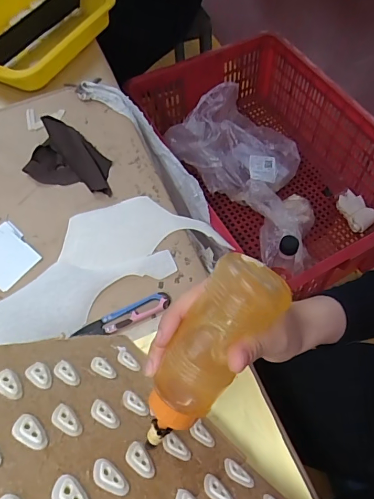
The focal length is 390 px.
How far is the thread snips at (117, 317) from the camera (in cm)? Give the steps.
Endpoints: (70, 337), (167, 294)
True size ≈ 10.6 cm
Apparent size = √((167 − 70)² + (337 − 294)²) = 106 px
Distance = focal length × true size ÷ apparent size = 390 × 10.6 ÷ 106 = 39.0 cm
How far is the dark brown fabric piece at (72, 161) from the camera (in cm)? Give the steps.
Endpoints: (25, 164), (112, 195)
True size ≈ 11.2 cm
Apparent size = √((112 − 25)² + (195 − 164)²) = 92 px
Distance = focal length × true size ÷ apparent size = 390 × 11.2 ÷ 92 = 47.5 cm
